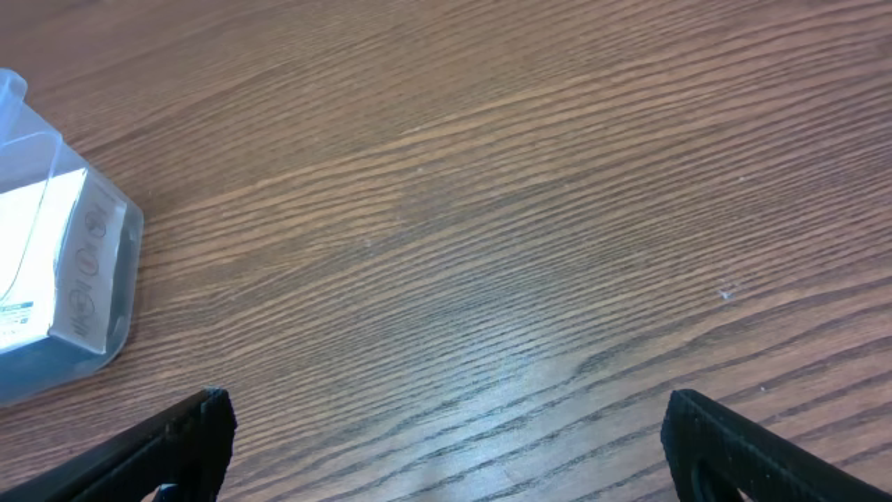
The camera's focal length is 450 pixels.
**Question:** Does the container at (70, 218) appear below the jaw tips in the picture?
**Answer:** no

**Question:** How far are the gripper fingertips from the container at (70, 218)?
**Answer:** 24.0 centimetres

